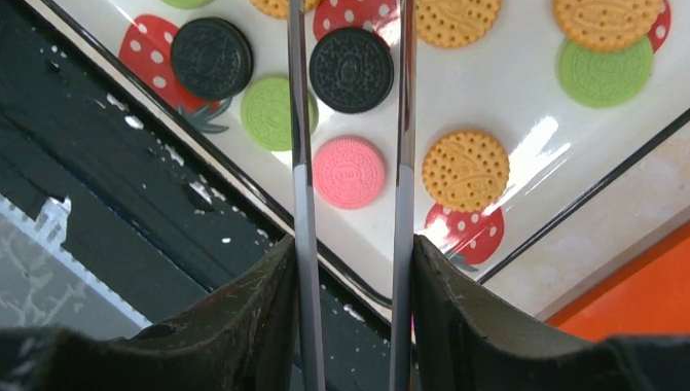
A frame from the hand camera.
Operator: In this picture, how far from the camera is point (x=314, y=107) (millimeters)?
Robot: Approximately 257 millimeters.
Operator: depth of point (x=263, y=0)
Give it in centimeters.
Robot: Approximately 23.9 centimeters.
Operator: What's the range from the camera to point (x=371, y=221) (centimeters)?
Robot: Approximately 27.6 centimeters.
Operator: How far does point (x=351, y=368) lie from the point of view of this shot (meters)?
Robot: Approximately 0.317 meters.
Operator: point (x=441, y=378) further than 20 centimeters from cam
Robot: No.
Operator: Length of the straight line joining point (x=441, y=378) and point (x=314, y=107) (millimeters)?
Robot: Approximately 197 millimeters.
